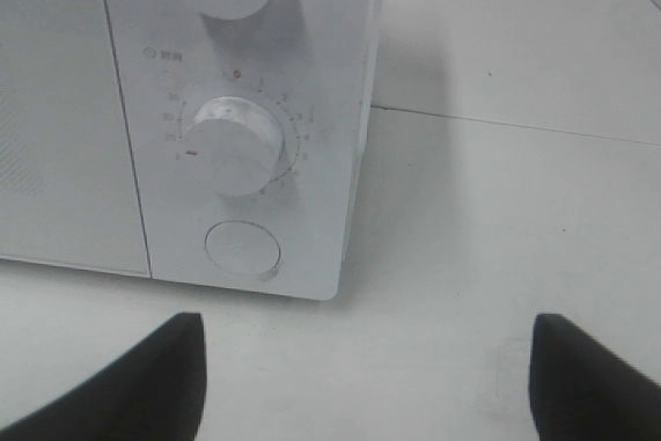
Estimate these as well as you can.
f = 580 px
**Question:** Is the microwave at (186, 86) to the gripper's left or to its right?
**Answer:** left

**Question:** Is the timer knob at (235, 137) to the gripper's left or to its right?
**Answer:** left

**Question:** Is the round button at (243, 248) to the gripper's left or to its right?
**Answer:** left

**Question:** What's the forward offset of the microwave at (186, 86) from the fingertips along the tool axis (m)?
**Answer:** about 0.127m

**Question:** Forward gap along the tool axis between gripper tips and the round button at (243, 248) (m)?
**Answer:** about 0.148m

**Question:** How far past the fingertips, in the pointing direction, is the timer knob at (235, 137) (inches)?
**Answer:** about 4.4in

